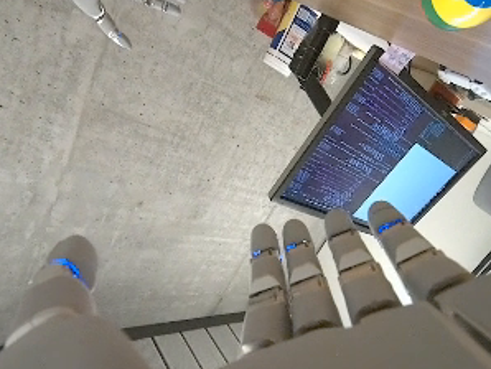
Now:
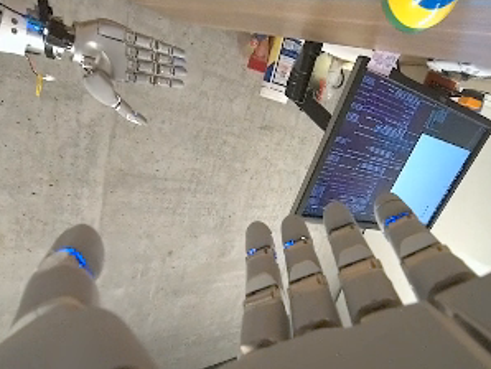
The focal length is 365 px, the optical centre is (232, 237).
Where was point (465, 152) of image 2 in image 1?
[451, 171]
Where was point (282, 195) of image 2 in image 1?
[265, 171]
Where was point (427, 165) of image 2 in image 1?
[412, 175]
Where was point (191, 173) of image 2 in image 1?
[177, 126]
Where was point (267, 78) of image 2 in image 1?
[274, 45]
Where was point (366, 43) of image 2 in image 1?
[384, 33]
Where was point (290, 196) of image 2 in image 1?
[273, 174]
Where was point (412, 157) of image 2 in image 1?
[401, 164]
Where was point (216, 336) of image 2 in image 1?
[172, 296]
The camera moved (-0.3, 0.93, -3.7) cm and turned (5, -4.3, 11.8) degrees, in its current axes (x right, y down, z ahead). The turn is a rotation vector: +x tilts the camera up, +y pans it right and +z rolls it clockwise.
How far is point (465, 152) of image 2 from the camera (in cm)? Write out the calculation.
In image 1: (451, 171)
Lens distortion: small, but non-square pixels can throw off triangulation
Depth by eye ≈ 113.1 cm
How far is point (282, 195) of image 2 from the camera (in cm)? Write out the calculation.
In image 1: (265, 171)
Lens distortion: small, but non-square pixels can throw off triangulation
Depth by eye ≈ 197.2 cm
